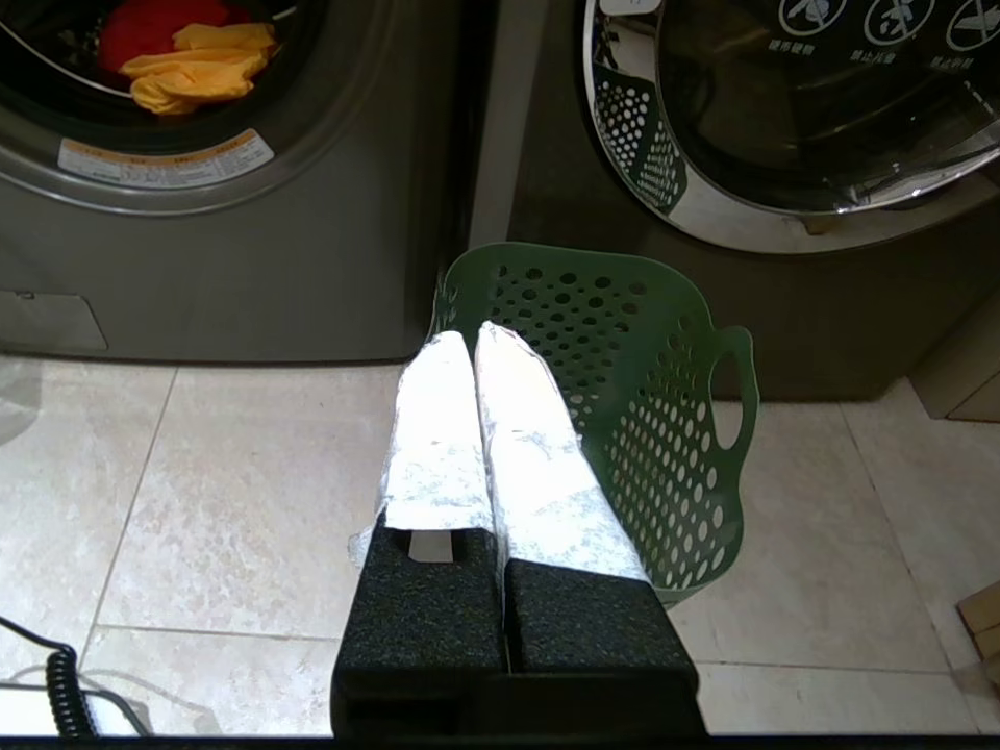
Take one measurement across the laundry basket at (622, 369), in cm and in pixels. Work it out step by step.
Real size ≈ 35.7 cm
Opposite edges: (516, 243), (741, 510)
Size in pixels = √((741 − 516)² + (510 − 243)²) = 349 px
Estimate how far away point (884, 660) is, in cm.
80.4
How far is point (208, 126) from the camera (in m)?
0.772
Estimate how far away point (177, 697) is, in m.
0.747
